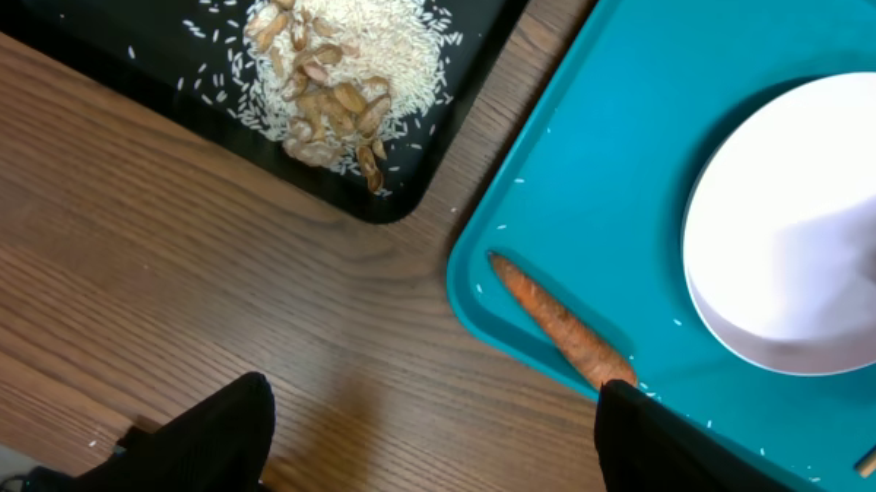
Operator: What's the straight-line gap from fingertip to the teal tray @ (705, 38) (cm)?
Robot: 28.1 centimeters.
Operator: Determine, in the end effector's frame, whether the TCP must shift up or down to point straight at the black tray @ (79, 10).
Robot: Up.
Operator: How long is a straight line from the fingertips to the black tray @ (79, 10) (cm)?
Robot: 31.1 centimeters.
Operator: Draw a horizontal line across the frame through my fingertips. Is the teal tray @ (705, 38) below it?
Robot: No.
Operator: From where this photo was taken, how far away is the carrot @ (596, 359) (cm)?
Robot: 29.2 centimeters.
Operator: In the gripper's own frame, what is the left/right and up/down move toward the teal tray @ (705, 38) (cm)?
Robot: 15.8 centimeters right, then 5.2 centimeters up.
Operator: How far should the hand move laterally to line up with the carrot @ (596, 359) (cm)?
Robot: 9.9 centimeters right.
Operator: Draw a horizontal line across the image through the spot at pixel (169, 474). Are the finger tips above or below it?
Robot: Above.
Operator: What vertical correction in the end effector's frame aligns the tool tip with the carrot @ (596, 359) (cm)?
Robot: 12.8 centimeters down.
